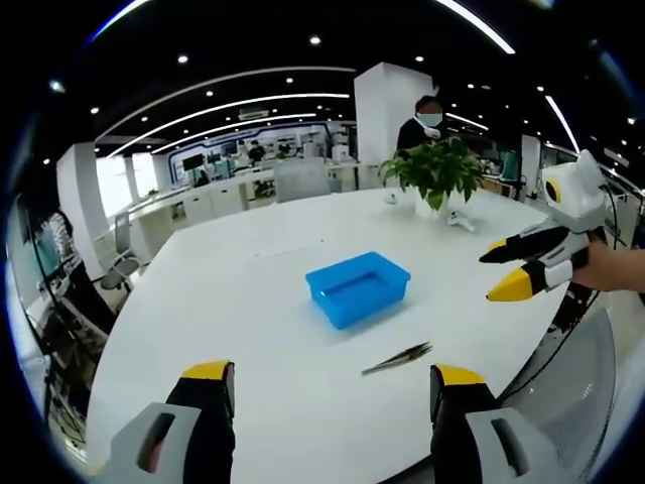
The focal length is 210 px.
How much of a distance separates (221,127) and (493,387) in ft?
21.160

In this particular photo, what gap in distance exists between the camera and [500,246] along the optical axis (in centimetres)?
19.1

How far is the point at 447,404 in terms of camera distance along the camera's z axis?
0.064 metres

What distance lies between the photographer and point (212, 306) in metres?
0.409

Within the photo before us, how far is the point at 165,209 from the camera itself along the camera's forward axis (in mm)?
2578

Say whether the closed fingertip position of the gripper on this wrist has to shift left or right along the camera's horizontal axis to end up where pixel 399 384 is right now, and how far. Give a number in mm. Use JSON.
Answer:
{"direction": "right", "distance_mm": 86}

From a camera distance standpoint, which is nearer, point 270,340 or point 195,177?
point 270,340

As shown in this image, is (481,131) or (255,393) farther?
(481,131)

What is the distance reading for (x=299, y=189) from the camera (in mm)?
1648

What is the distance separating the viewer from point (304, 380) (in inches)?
10.46

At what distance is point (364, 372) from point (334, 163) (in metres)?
3.043

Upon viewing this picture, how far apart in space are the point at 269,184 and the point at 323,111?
2617 millimetres

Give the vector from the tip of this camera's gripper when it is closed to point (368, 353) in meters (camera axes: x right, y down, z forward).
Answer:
(0.048, 0.083, 0.185)

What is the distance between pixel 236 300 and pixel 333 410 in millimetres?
309

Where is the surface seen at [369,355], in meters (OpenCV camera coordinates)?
(0.053, 0.143, 0.297)

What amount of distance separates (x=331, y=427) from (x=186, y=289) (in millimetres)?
481

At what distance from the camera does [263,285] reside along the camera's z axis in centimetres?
46.5

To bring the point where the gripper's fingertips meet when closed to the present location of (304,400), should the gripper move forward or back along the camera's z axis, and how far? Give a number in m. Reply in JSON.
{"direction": "forward", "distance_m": 0.122}

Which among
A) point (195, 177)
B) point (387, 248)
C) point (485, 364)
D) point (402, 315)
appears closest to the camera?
point (485, 364)

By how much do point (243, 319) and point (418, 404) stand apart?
1.105 feet

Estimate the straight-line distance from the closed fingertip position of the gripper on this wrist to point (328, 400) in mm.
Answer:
175

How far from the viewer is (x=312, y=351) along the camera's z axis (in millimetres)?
310

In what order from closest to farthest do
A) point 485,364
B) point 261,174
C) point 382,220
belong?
point 485,364 < point 382,220 < point 261,174

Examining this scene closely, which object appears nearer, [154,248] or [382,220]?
[382,220]

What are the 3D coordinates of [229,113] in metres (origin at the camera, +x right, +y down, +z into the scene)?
(-2.611, -3.659, 3.880)

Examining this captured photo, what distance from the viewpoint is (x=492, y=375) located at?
222 mm

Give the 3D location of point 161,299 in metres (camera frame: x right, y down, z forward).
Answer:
(-0.461, 0.105, 0.424)
